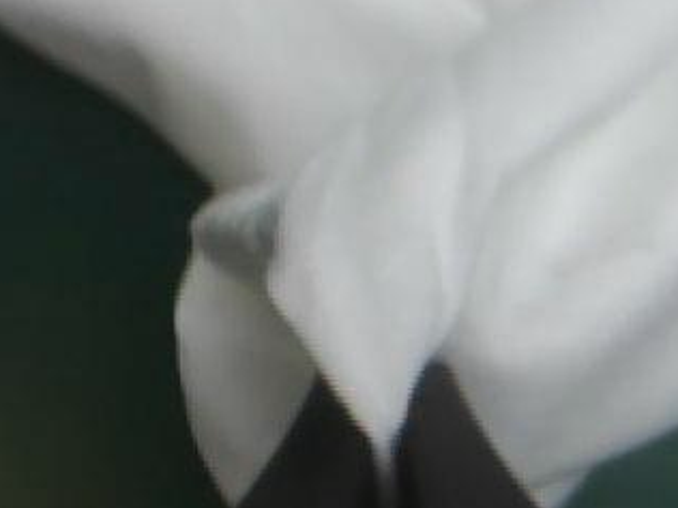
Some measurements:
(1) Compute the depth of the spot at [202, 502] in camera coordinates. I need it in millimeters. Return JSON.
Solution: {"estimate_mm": 223}
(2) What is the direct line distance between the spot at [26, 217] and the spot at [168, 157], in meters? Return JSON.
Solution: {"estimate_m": 0.031}
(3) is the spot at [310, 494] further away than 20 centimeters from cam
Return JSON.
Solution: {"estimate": false}
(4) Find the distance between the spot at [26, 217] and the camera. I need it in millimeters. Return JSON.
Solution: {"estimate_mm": 221}
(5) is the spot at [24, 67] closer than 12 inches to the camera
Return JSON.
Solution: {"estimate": true}
